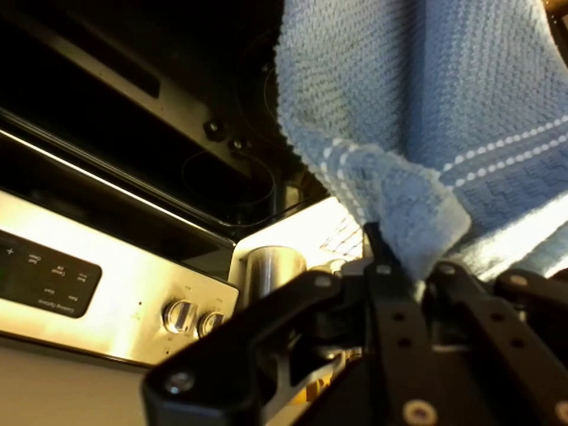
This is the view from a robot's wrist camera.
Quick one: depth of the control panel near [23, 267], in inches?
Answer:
22.3 in
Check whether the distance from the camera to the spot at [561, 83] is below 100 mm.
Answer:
no
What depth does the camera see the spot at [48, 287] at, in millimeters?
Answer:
583 mm
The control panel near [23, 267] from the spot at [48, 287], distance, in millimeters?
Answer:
40 mm
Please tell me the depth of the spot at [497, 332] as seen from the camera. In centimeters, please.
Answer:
9.1 cm
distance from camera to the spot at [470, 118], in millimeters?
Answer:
164 mm
